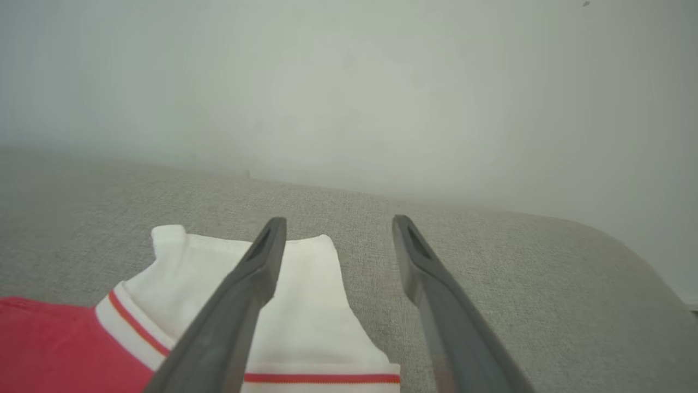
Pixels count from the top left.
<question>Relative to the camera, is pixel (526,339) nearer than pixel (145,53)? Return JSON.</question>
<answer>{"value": true}</answer>
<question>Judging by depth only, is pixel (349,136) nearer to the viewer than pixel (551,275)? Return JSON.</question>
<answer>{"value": false}</answer>
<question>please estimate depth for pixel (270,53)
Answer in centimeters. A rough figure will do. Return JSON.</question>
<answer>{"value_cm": 34}</answer>
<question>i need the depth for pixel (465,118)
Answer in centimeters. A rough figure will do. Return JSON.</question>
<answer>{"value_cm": 36}</answer>
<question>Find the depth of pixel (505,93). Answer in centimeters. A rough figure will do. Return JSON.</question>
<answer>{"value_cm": 34}</answer>
